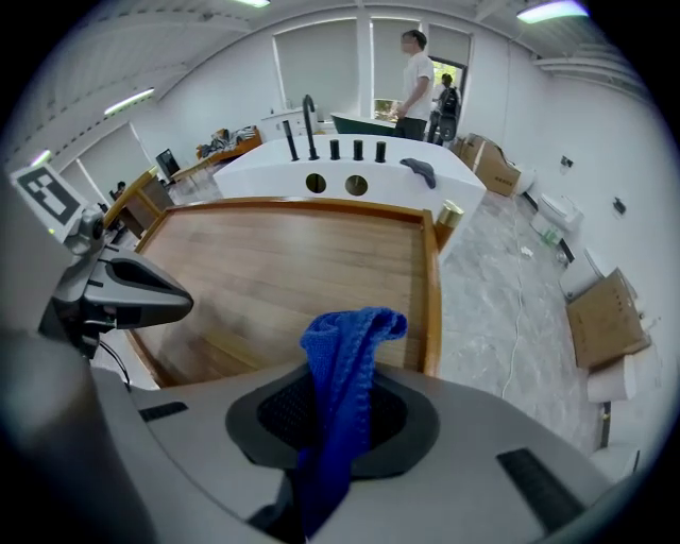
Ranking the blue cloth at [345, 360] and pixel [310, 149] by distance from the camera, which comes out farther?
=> Pixel [310, 149].
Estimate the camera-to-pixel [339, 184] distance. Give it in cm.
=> 70.6 centimeters.
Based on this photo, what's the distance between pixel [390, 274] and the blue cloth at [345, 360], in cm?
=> 11.0 centimeters.
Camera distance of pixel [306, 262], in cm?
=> 17.8 centimeters.
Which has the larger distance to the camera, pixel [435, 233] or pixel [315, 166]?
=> Pixel [315, 166].
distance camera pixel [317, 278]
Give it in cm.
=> 16.7 centimeters.
